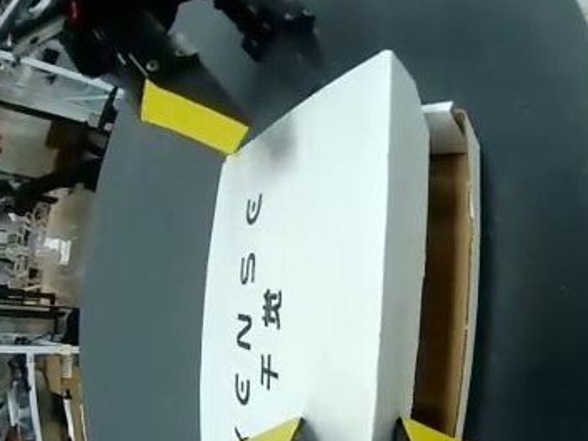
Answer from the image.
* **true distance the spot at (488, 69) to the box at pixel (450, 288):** 5.2 inches
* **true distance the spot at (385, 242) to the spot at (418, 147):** 1.6 inches
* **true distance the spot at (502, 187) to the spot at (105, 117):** 62.1 inches
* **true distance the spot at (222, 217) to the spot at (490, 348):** 6.0 inches
